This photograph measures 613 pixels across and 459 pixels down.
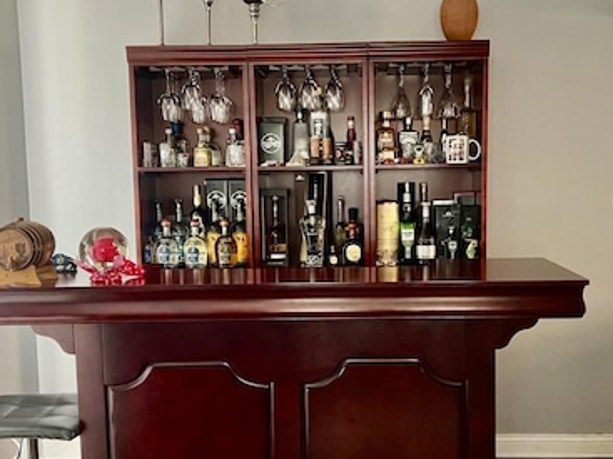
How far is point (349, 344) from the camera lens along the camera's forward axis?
230cm

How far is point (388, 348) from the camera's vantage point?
90.0 inches

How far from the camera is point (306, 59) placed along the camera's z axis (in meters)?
3.29

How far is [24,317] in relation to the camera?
2.23 m

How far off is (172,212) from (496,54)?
1.75m

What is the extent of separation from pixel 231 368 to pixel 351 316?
44cm

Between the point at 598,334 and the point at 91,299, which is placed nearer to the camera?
the point at 91,299

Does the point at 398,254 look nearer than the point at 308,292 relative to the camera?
No

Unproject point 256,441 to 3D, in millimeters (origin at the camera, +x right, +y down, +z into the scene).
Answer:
(-161, 682, 2335)

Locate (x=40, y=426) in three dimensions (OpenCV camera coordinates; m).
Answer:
(-0.83, 0.62, 2.32)

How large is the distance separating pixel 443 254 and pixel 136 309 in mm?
1656

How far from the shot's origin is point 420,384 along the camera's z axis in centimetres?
228

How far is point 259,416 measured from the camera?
2.33 metres

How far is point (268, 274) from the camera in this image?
2345 mm

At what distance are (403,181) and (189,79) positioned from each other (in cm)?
112

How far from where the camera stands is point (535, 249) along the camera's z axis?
11.7ft

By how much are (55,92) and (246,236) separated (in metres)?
1.21

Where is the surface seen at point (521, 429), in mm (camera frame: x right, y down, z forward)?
(1098, 1021, 3631)

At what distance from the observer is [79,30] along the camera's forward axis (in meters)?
3.70

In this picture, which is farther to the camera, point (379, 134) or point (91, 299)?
point (379, 134)

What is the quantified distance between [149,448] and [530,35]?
256 cm
